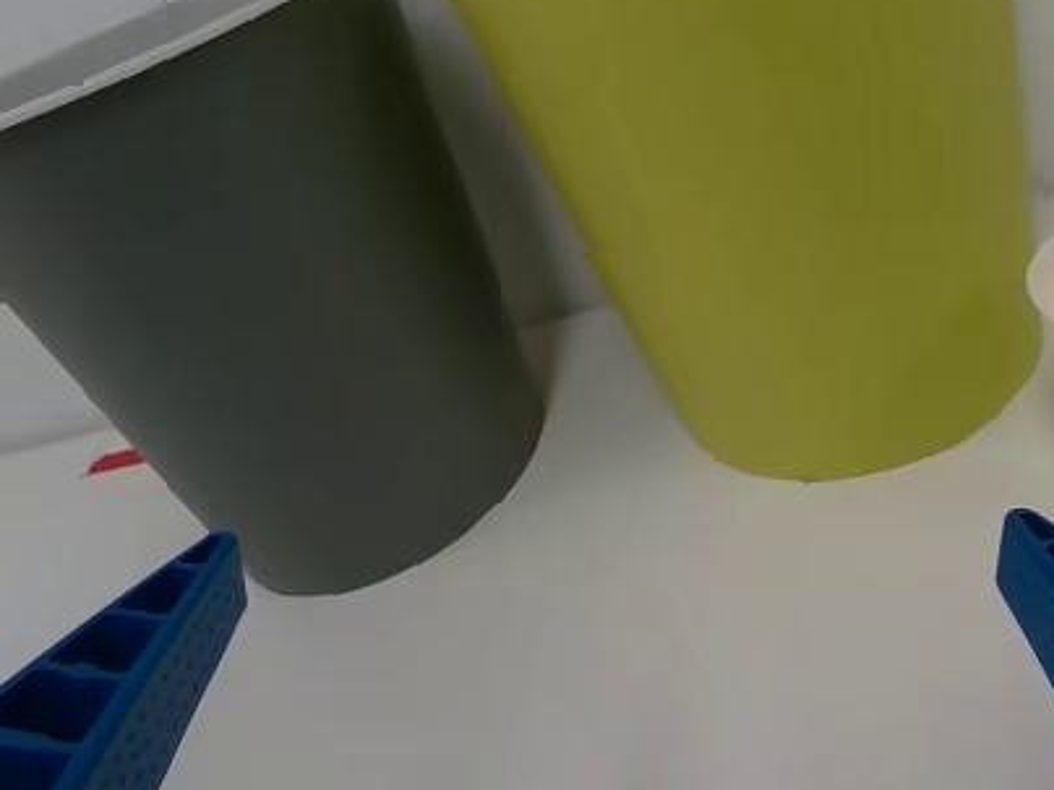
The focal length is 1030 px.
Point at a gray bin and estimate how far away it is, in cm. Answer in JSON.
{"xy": [262, 238], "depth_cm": 34.8}
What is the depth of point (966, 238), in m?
0.338
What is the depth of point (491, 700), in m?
0.345
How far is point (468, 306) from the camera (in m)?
0.425
